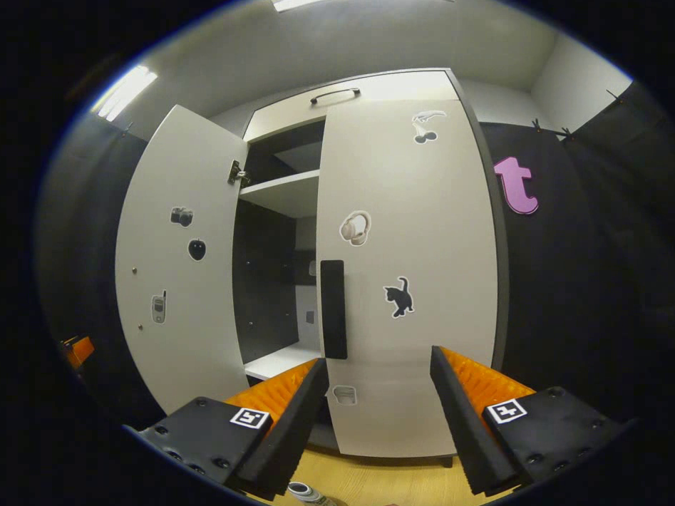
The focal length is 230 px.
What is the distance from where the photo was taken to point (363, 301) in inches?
11.41

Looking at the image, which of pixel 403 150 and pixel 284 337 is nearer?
pixel 403 150

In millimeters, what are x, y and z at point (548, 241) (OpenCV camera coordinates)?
(788, -59, 589)

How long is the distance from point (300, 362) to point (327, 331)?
31.0 cm

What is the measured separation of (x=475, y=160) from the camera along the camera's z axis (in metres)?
0.259

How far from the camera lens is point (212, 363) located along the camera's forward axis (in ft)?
1.177

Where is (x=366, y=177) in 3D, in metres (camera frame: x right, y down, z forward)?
(0.038, -0.123, 0.311)

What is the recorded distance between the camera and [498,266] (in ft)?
0.774

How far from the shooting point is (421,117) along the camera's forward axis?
294 millimetres

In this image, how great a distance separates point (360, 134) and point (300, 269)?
0.517 meters

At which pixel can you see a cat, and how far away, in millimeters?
(400, 296), 275 millimeters

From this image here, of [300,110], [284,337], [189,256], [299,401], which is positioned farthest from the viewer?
[284,337]

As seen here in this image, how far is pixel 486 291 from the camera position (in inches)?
9.36

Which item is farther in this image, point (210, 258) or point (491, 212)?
point (210, 258)

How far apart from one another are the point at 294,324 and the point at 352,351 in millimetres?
466

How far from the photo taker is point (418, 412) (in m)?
0.243

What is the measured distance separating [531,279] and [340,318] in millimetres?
783

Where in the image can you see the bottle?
(308, 494)

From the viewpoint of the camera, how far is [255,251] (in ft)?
1.786
